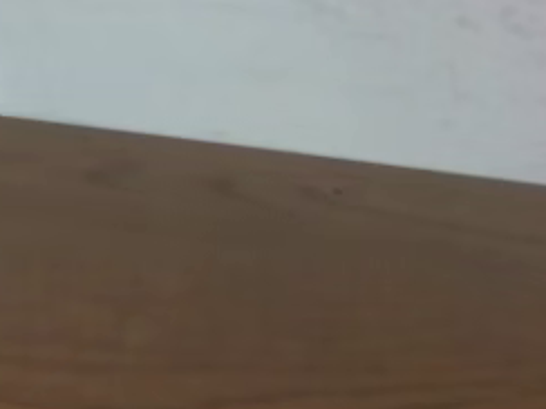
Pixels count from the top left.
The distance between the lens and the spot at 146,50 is 58.0 cm.
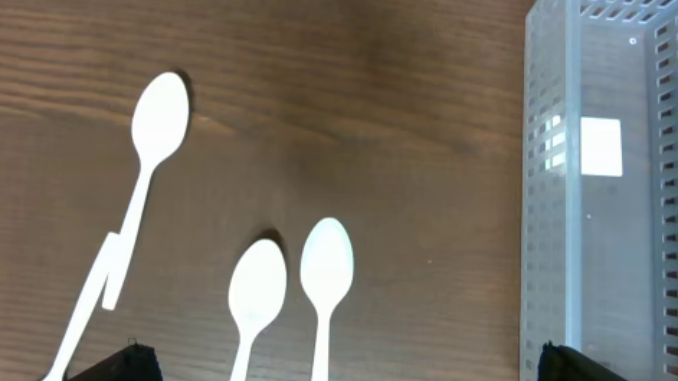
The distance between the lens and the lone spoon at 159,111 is 33.4 cm.
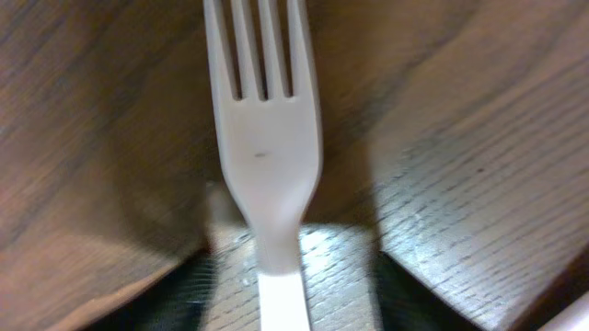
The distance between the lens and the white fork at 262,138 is 7.9 cm.
